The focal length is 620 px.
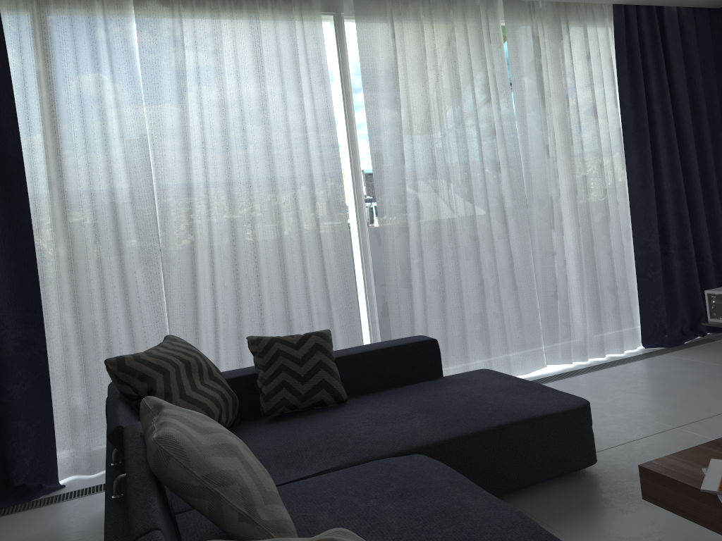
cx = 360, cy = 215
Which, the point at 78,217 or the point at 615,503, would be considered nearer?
the point at 615,503

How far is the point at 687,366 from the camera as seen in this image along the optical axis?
399cm

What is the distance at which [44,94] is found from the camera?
3238mm

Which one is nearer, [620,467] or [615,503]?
[615,503]

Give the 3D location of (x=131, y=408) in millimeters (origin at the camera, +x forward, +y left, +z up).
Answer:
(2308, 850, -717)

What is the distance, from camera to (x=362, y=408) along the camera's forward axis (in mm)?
2722

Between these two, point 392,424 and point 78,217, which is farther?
point 78,217

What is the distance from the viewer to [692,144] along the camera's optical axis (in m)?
4.79

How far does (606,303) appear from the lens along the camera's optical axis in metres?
4.50

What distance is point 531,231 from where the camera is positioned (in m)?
4.26

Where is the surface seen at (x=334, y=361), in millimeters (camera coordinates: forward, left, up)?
(2982, 127, -700)

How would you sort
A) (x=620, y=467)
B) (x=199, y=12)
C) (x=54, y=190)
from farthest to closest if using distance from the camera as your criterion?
1. (x=199, y=12)
2. (x=54, y=190)
3. (x=620, y=467)

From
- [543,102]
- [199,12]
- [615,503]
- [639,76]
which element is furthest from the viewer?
[639,76]

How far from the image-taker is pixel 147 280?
336 cm

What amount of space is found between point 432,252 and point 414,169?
1.78ft

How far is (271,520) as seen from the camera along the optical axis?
1.52 metres

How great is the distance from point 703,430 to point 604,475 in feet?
2.30

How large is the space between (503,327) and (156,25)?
2831mm

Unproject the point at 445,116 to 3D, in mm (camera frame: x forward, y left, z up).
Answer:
(4122, -562, 652)

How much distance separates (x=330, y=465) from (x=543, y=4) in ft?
11.7

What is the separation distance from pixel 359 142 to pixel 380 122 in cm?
24

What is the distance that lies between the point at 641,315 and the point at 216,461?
3.93 meters

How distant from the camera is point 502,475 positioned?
7.86 feet
